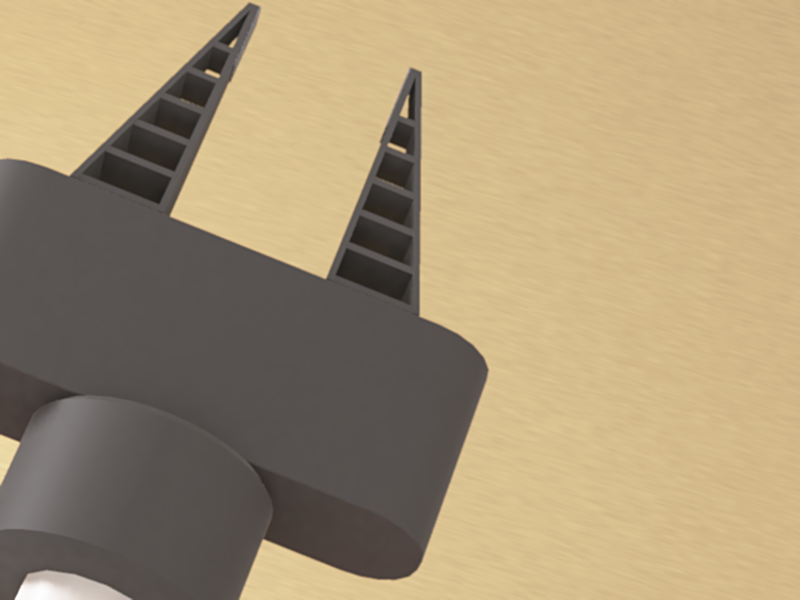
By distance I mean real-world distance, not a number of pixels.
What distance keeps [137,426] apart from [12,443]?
1191mm

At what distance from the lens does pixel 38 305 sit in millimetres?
686

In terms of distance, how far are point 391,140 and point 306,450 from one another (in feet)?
0.417

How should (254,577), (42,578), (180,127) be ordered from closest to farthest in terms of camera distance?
(42,578), (180,127), (254,577)

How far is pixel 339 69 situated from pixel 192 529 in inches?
51.95

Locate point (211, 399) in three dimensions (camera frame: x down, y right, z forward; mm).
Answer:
(28, -52, 684)

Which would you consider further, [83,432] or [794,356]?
[794,356]

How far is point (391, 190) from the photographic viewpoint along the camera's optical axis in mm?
743

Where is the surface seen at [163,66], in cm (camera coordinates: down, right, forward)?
(-18.4, -18.6, 194.3)

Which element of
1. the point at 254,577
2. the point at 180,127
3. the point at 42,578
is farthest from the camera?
the point at 254,577

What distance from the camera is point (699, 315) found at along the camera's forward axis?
6.235ft

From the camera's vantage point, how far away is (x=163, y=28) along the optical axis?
195.5 cm

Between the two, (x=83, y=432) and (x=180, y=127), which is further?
(x=180, y=127)

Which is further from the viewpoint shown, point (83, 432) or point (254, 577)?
point (254, 577)

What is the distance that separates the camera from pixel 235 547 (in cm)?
66.8

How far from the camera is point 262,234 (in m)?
1.900

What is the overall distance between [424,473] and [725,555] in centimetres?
117.8

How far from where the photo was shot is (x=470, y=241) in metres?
1.909

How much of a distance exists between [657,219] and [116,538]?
4.317ft

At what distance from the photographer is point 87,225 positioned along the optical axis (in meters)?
0.701

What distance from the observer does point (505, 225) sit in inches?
75.42

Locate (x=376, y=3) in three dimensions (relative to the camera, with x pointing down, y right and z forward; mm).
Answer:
(-237, -19, 1974)

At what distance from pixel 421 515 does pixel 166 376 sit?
0.081 m
